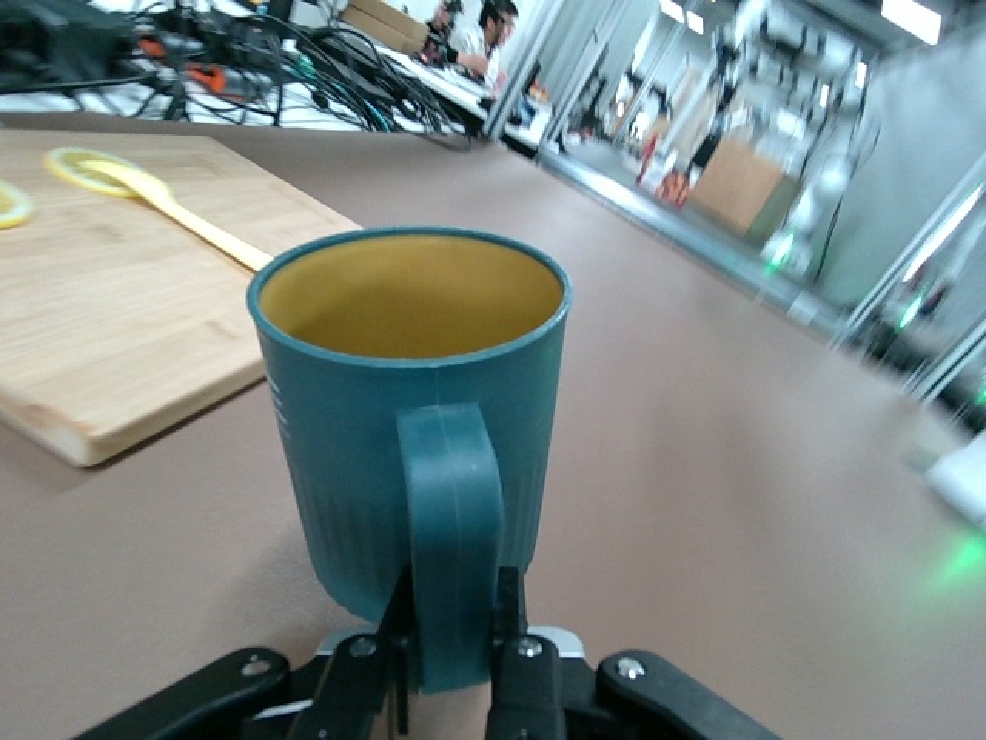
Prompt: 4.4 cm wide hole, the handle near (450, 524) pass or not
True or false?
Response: True

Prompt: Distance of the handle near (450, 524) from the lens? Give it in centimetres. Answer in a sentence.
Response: From the viewpoint of this photo, the handle near (450, 524) is 10.8 cm away.

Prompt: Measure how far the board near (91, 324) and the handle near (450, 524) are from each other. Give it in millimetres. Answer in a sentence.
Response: The handle near (450, 524) lies at a distance from the board near (91, 324) of about 234 mm.

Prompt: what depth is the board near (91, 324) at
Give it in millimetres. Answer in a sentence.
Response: The board near (91, 324) lies at roughly 261 mm from the camera.

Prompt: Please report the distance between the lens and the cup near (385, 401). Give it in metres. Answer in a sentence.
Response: From where the picture was taken, the cup near (385, 401) is about 0.116 m away.

